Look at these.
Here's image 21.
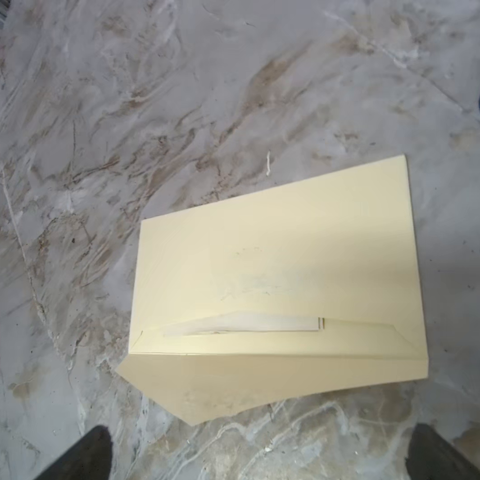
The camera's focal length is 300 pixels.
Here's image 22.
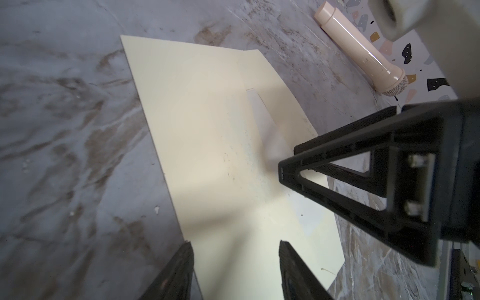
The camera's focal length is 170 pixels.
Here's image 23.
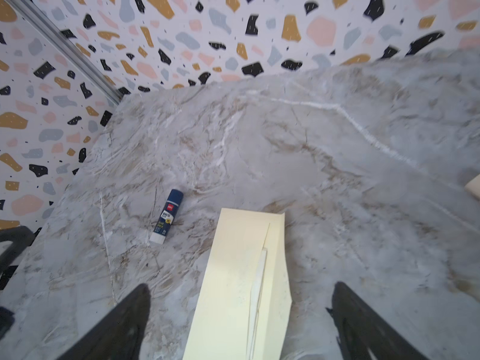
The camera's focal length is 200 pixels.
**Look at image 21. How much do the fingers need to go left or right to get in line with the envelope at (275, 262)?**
12 millimetres right

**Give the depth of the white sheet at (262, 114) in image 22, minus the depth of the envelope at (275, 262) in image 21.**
-43 millimetres

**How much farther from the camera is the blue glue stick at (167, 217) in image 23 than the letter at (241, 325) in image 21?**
173 millimetres

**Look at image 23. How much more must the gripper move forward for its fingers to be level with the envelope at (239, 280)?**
144 millimetres

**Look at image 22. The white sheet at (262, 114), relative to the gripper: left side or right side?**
Right

